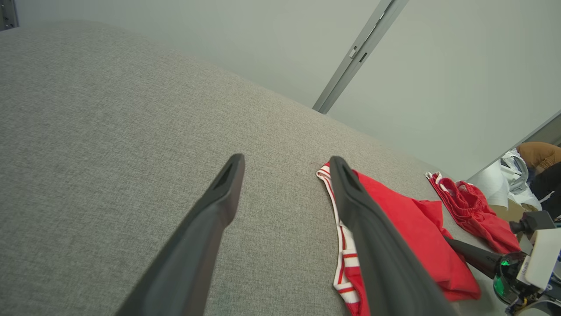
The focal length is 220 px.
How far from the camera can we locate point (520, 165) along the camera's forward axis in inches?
44.68

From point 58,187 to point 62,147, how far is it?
0.125 ft

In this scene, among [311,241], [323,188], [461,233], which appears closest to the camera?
[311,241]

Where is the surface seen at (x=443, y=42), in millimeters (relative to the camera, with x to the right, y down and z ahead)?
(521, -359, 660)

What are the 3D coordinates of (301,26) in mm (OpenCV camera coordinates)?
(65, -370, 612)

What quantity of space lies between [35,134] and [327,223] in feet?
0.90

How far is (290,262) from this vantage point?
0.629 ft

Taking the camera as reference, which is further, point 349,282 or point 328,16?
point 328,16

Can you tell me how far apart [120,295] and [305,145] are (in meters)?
0.26

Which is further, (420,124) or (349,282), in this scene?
(420,124)

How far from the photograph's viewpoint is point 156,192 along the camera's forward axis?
0.18 meters

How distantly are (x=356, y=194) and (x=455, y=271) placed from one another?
1.055 ft

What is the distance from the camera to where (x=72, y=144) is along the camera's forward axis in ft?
0.56

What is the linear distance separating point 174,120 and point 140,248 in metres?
0.14

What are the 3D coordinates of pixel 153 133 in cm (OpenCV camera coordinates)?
(-12.5, -2.2, 21.5)

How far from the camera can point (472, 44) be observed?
661 millimetres

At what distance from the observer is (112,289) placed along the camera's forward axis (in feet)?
0.43

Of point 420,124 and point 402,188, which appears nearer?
point 402,188

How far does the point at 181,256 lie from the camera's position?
62 millimetres

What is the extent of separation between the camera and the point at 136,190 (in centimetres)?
17.1

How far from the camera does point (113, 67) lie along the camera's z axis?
0.842 feet

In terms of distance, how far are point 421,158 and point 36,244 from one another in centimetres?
117.1

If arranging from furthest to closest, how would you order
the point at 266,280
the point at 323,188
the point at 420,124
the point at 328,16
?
1. the point at 420,124
2. the point at 328,16
3. the point at 323,188
4. the point at 266,280
